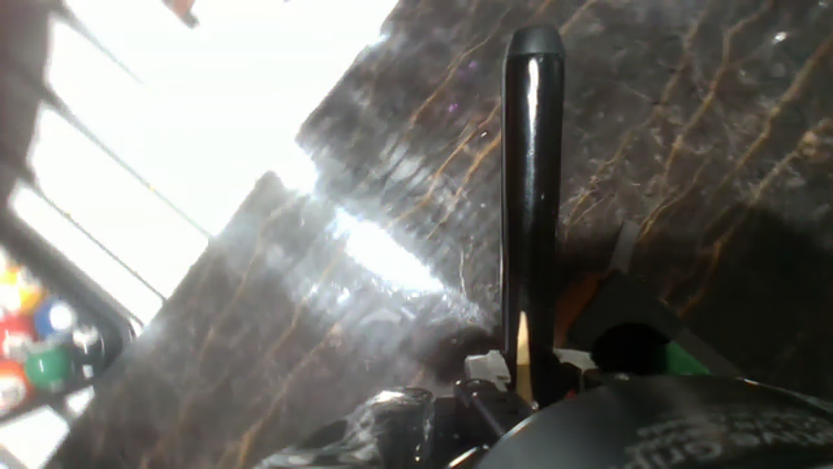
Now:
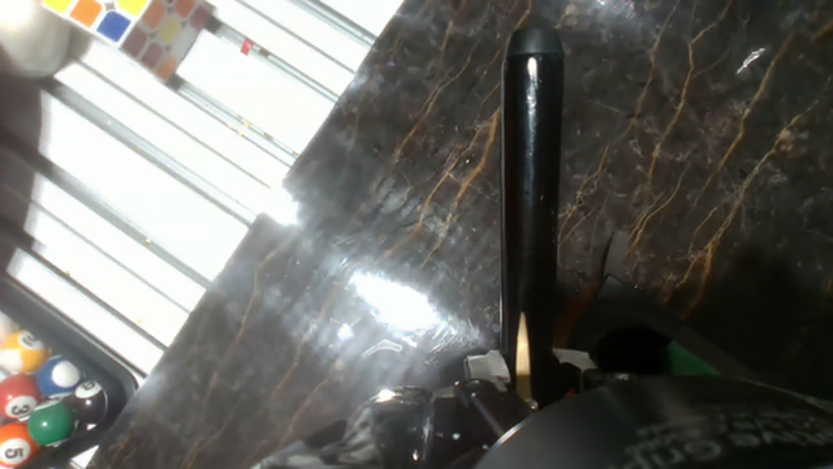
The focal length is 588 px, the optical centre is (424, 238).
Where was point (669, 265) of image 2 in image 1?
[676, 259]
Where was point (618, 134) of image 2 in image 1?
[641, 121]
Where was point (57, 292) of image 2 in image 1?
[57, 231]
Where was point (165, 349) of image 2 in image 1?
[165, 300]
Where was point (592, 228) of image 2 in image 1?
[603, 215]
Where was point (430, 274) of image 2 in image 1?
[434, 247]
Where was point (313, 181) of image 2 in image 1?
[324, 139]
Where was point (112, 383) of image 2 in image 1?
[109, 329]
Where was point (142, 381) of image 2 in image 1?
[139, 329]
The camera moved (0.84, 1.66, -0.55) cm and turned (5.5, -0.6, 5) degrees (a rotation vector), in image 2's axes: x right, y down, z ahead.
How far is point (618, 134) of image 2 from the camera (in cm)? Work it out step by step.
Same point in image 1: (641, 121)
Lens distortion: small
Corrected for the turn = (641, 121) rotated by (-5.5, 0.6, -5) degrees = (636, 160)
Shift in y = 160 - 134 = 26 px
Pixels from centre = 160 - 238 = -78 px
Depth = (focal length × move down - pixels from centre × move ahead) / shift = (588 × 1.66 - (-78) × (-0.55)) / 26 = (976.08 - 42.9) / 26 = 933.18 / 26 = 35.9 cm
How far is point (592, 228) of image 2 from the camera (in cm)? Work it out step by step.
Same point in image 1: (603, 215)
Lens distortion: small
Corrected for the turn = (603, 215) rotated by (-5.5, 0.6, -5) degrees = (609, 256)
Shift in y = 256 - 228 = 28 px
Pixels from centre = 256 - 238 = 18 px
Depth = (focal length × move down - pixels from centre × move ahead) / shift = (588 × 1.66 - 18 × (-0.55)) / 28 = (976.08 - (-9.9)) / 28 = 985.98 / 28 = 35.2 cm
